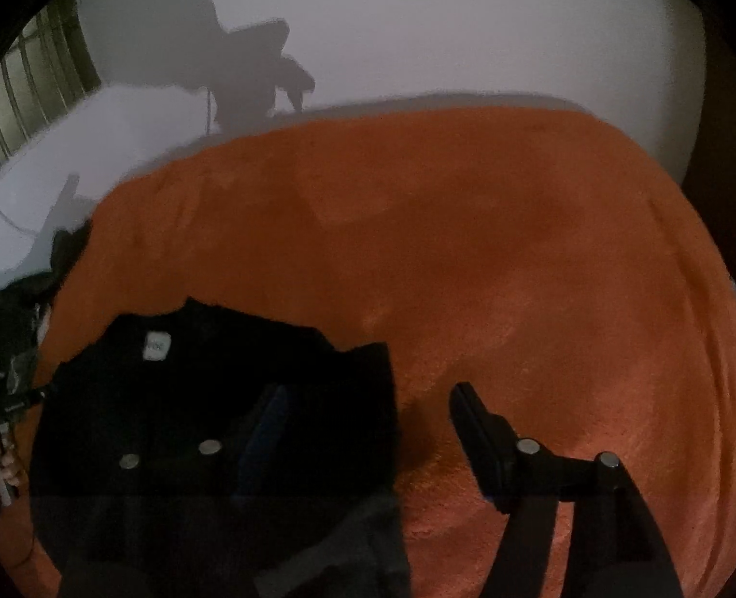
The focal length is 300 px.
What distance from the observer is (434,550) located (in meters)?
0.098

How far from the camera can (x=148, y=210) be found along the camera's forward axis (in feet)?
0.952

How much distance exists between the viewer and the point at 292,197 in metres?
0.229

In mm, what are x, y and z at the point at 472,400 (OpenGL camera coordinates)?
(37, -36, -96)

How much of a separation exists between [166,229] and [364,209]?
8.34 inches

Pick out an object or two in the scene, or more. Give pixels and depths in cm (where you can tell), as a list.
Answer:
- orange blanket (515, 272): 16.1 cm
- barred window (32, 103)

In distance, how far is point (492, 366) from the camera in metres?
0.137

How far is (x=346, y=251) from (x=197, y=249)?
5.39 inches

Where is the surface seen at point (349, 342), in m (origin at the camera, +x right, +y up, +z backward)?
(-0.010, -0.023, -0.157)

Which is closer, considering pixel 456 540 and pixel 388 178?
pixel 456 540

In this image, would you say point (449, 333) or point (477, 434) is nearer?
point (477, 434)

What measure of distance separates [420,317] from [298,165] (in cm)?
19.0

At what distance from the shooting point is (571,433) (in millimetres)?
110

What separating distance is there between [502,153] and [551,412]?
0.212m

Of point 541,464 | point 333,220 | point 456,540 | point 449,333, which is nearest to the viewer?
point 541,464

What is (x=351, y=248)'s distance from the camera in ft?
0.623

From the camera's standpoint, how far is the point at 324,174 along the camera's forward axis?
0.238 m

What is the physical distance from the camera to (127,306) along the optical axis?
207mm
